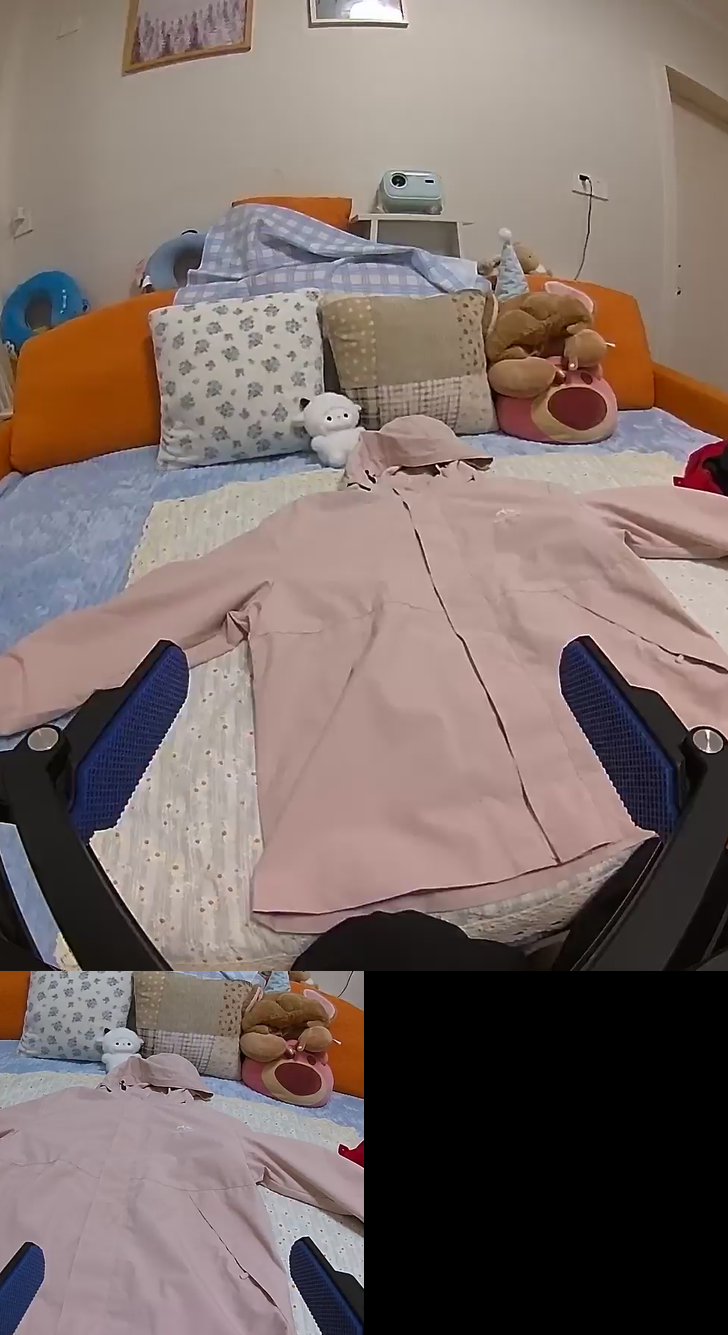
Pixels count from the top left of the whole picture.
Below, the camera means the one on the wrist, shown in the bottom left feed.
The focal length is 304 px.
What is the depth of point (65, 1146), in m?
0.562
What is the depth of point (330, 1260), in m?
0.453
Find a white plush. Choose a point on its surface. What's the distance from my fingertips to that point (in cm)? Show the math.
Where the fingertips would meet: pixel (171, 1239), depth ≈ 12.9 cm
White plush: pixel (119, 1049), depth ≈ 92.6 cm
Forward = object depth - fingertip depth = 92.6 - 12.9 = 79.7 cm
Right of the fingertips ≈ -16.0 cm
Down from the fingertips ≈ -38.0 cm
Distance = sqrt(forward^2 + right^2 + down^2) = sqrt(79.7^2 + (-16.0)^2 + (-38.0)^2) = 89.7 cm
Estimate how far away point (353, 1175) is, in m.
0.543
